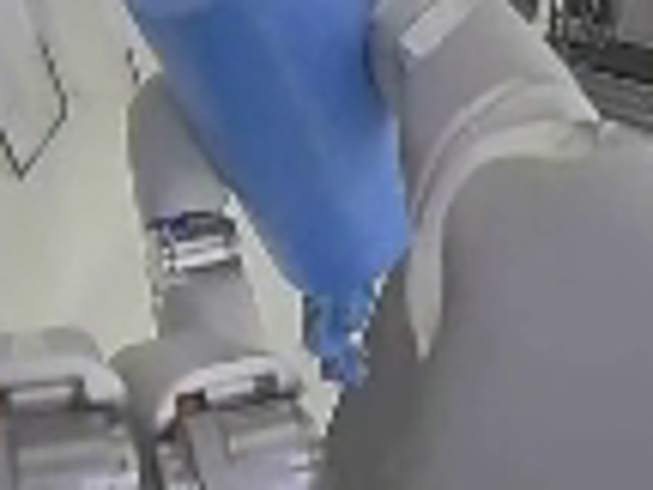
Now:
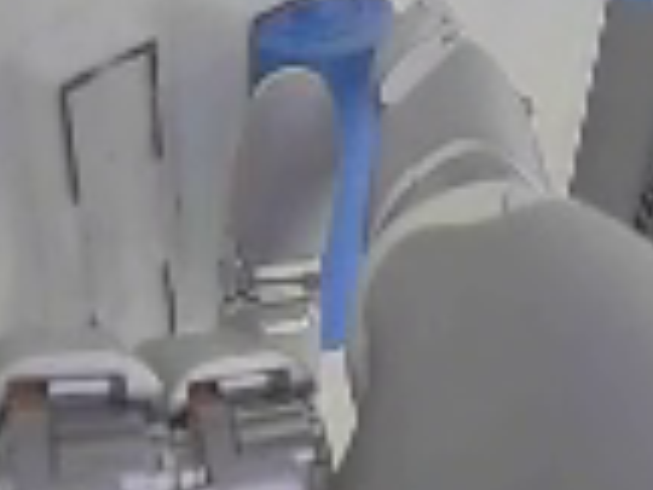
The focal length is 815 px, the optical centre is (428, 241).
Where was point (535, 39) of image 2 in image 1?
out of view
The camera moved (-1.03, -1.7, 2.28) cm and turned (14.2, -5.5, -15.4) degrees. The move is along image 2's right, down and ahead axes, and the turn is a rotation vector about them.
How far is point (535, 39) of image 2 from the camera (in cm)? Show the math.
In image 1: out of view, so can't triangulate
Depth by eye ≈ 28.8 cm
